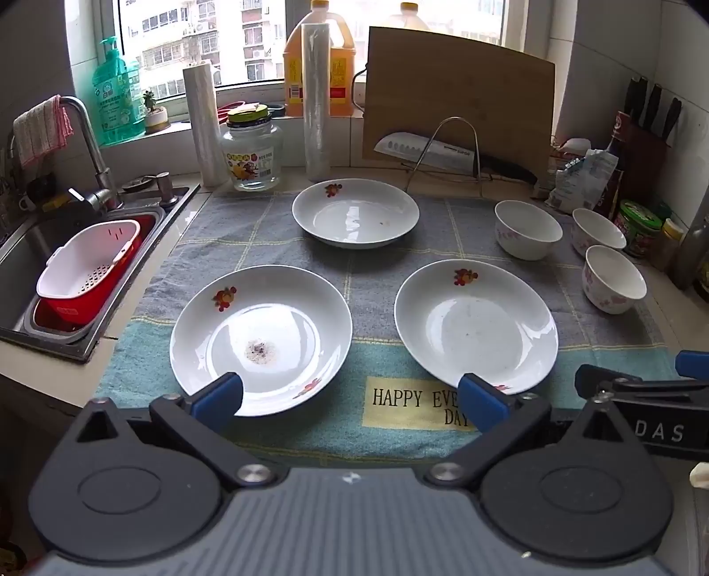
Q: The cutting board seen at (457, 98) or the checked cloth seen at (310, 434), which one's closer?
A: the checked cloth
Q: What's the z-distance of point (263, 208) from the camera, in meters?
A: 0.514 m
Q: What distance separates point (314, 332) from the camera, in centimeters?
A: 33.2 cm
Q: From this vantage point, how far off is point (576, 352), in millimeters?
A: 319 mm
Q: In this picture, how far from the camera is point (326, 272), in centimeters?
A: 40.6 cm
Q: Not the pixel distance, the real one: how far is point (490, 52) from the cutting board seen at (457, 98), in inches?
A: 4.7 in
